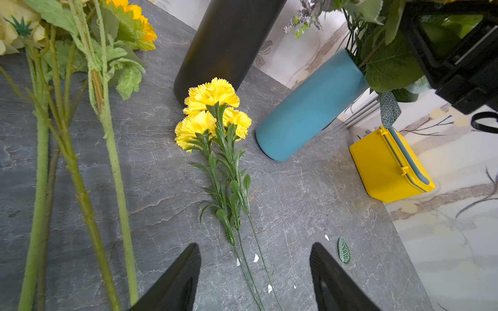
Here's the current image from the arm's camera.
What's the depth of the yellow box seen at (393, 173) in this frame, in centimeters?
It's 54 cm away.

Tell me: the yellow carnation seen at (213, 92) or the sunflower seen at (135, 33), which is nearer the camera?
The yellow carnation is closest.

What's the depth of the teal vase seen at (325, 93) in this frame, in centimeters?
27 cm from the camera.

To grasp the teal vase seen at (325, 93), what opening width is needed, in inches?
About 3 in across.

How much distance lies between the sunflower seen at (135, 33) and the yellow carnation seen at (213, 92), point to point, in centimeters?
Somewhere around 16 cm.

